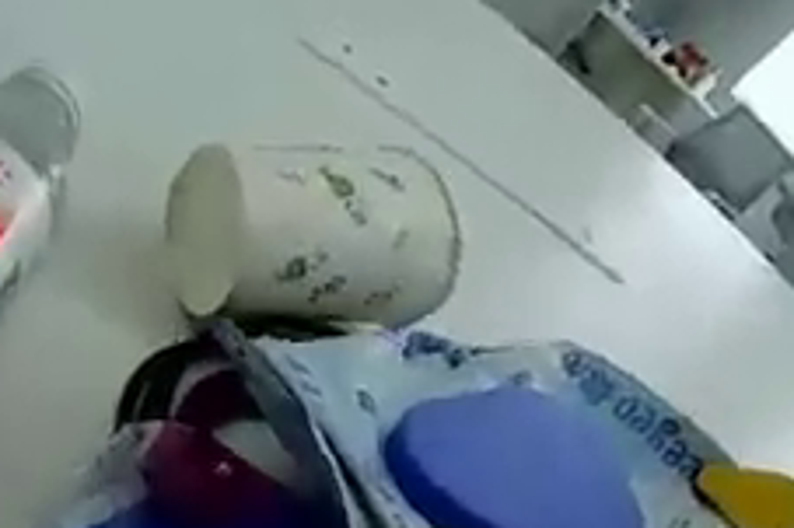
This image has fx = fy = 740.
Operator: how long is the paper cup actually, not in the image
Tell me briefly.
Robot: Judging from the image, the paper cup is about 9.7 centimeters long.
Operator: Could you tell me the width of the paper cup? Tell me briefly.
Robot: From the image, the width of the paper cup is estimated at 5.3 centimeters.
